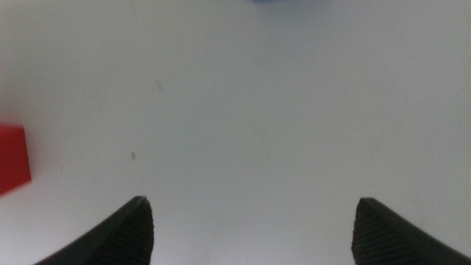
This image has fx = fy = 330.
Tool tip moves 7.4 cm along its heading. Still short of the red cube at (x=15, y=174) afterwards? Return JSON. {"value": true}
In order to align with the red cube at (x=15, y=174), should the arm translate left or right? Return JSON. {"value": "left"}
